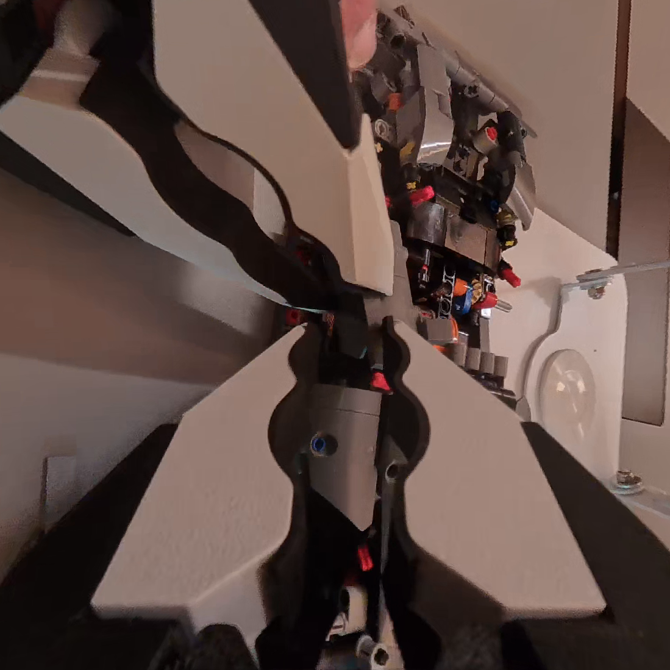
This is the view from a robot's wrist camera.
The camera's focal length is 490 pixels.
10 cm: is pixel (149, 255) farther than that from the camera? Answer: Yep
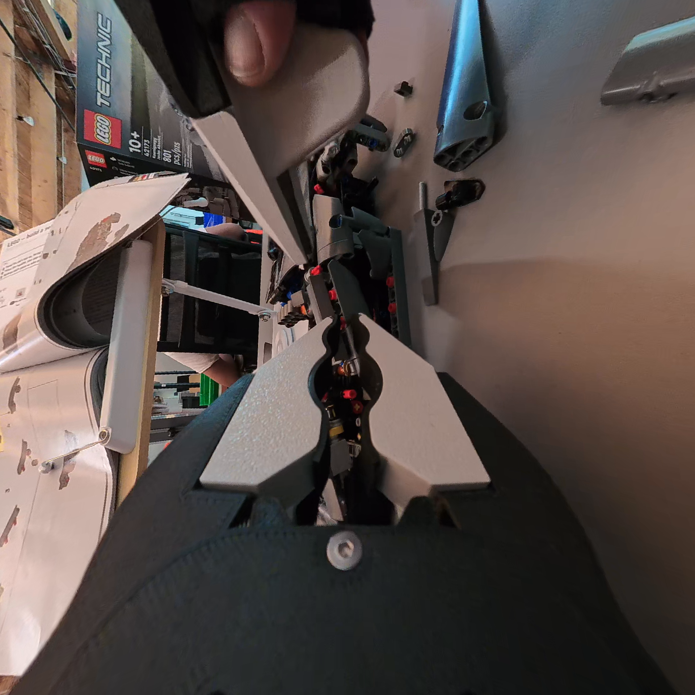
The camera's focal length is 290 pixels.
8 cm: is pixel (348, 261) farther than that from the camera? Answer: Yep
